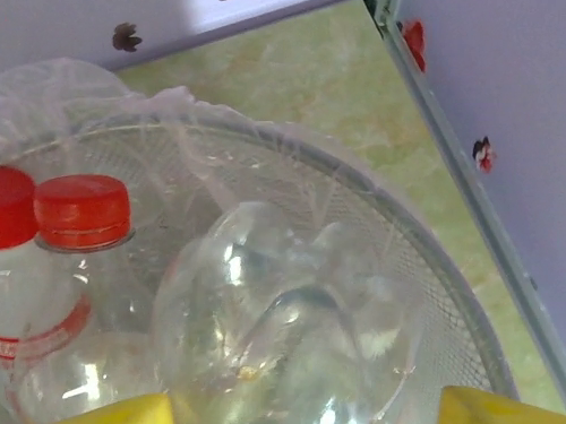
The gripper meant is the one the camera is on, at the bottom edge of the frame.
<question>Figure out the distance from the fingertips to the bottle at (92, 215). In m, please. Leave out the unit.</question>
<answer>0.103</answer>
